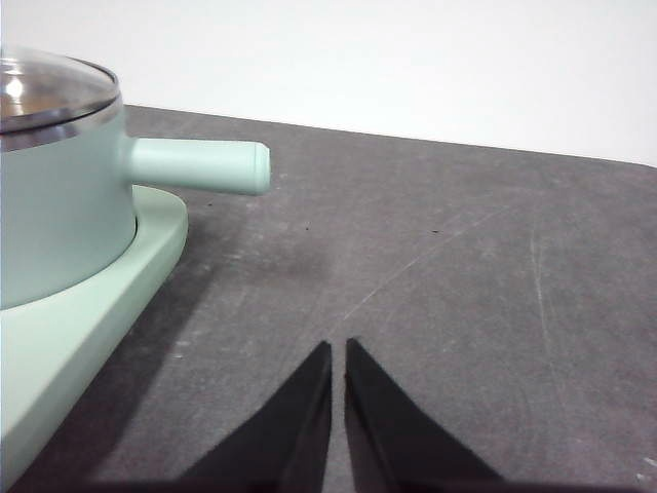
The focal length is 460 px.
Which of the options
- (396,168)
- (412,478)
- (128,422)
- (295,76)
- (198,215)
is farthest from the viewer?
(295,76)

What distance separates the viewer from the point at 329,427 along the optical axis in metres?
0.111

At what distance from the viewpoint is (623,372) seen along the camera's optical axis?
0.310m

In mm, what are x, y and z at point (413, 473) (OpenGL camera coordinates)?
(11, -33, -67)

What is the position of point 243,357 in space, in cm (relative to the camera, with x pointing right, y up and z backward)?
(-5.9, -7.1, -29.3)

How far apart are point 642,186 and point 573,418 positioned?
0.463 m

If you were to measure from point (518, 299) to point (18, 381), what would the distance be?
1.084 feet

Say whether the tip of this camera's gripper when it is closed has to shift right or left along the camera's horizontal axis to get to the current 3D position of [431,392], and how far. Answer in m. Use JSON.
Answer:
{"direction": "right", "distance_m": 0.057}

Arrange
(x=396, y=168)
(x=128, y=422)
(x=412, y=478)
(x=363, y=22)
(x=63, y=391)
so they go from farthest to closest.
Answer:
(x=363, y=22) → (x=396, y=168) → (x=128, y=422) → (x=63, y=391) → (x=412, y=478)

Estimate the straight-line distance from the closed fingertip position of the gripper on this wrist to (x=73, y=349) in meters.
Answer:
0.152

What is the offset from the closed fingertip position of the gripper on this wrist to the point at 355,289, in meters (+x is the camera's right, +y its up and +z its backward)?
(0.014, -0.005, -0.243)

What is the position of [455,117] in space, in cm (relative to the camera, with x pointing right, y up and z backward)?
(17.4, 18.7, -68.0)

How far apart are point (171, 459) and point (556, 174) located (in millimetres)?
578

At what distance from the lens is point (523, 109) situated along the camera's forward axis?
665mm

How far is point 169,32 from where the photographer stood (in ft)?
2.186

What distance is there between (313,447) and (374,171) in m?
0.511

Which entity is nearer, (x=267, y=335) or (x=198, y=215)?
(x=267, y=335)

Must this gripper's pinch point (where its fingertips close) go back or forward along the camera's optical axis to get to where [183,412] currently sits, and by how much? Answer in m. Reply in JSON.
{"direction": "forward", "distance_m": 0.132}

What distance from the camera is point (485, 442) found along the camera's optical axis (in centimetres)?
25.5

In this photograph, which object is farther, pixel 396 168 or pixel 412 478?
pixel 396 168

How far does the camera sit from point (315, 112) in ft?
2.297

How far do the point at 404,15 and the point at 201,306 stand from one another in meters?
0.493

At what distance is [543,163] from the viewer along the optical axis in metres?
0.655

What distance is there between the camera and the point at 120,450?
0.233m

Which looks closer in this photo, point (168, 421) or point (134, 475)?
point (134, 475)

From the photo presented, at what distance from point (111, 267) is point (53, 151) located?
7.6 centimetres

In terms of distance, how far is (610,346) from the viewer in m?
0.331
